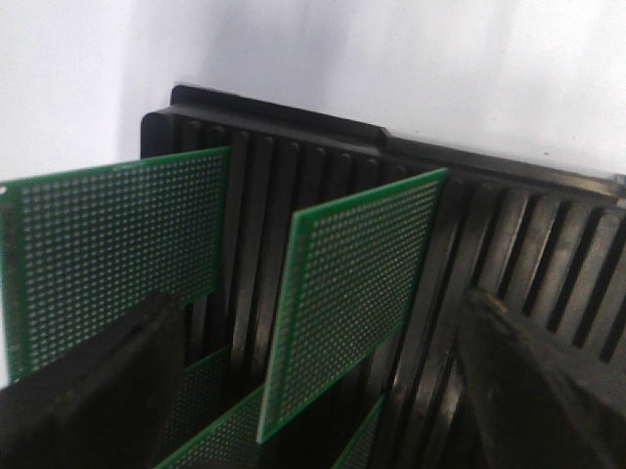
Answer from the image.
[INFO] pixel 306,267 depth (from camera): 0.11 m
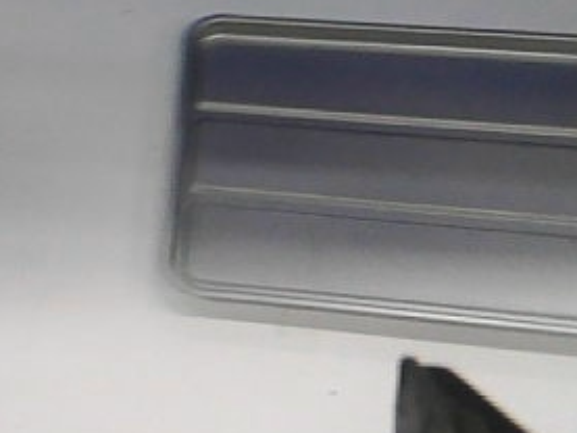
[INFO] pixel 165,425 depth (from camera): 0.40 m
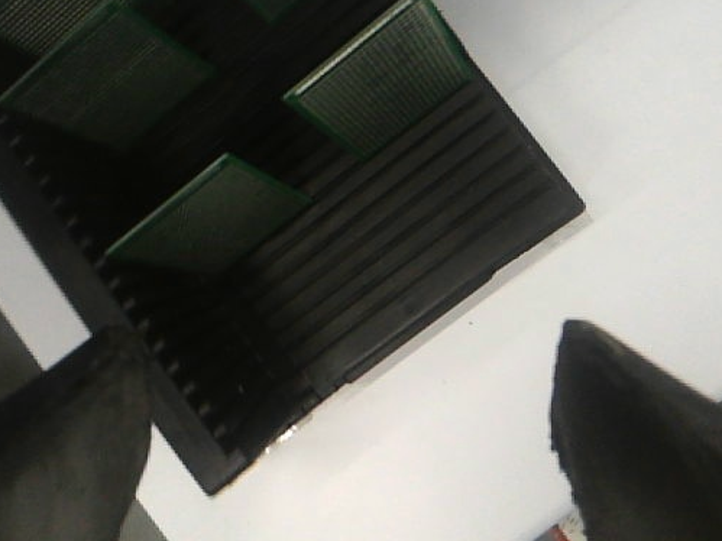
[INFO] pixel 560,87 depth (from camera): 0.33 m
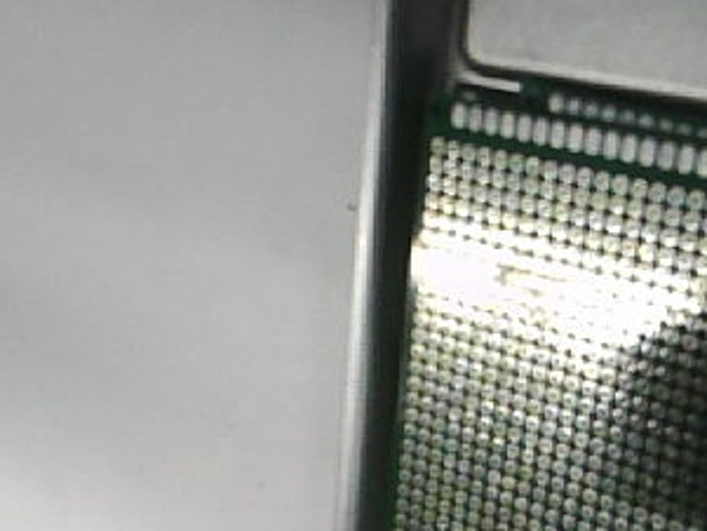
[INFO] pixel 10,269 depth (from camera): 0.23 m
